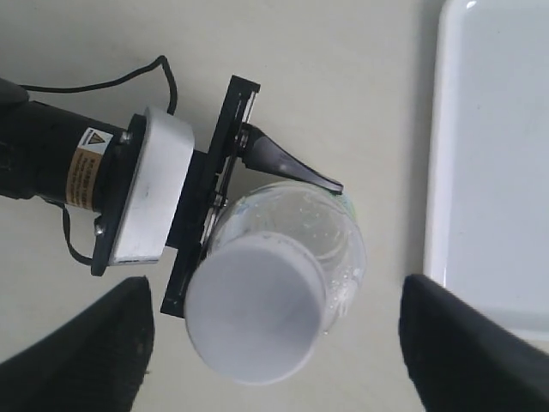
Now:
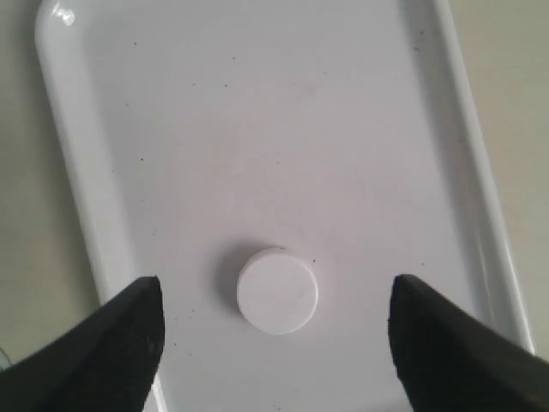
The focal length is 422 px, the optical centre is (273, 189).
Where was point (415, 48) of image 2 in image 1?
out of view
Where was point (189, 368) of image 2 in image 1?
[465, 255]
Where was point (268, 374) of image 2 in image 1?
[518, 276]
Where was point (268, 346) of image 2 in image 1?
[524, 258]
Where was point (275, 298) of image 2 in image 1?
[544, 228]
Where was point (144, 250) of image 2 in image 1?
[461, 172]
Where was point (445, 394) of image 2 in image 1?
on the gripper
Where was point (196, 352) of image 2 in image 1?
[473, 246]
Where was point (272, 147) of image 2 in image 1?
out of view
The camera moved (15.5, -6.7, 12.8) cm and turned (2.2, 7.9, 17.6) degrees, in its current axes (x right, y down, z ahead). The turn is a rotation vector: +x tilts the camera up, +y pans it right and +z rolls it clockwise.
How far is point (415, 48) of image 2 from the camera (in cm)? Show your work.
Same point in image 1: out of view, so can't triangulate
Depth by eye ≈ 21.1 cm
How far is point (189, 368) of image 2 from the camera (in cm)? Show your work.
Same point in image 1: (465, 255)
Lens distortion: small
Without the rotation = (465, 255) rotated by (-2.2, -7.9, -17.6) degrees = (412, 218)
Disparity in x = 412 - 189 = 223 px
Pixels from centre = 412 - 273 = 139 px
Depth = (focal length × move right - pixels from centre × move ahead) / disparity = (422 × 15.5 - 139 × 12.8) / 223 = (6541 - 1779.2) / 223 = 4761.8 / 223 = 21.4 cm
